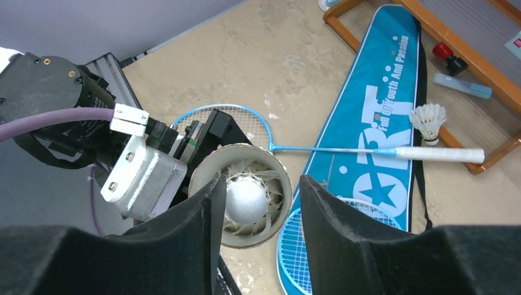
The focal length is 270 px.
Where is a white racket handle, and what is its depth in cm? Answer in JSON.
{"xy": [429, 153], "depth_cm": 52.3}
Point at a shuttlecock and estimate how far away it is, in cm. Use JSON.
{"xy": [427, 117], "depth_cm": 53.0}
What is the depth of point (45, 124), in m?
0.153
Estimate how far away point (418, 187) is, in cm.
53.9
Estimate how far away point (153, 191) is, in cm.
16.2
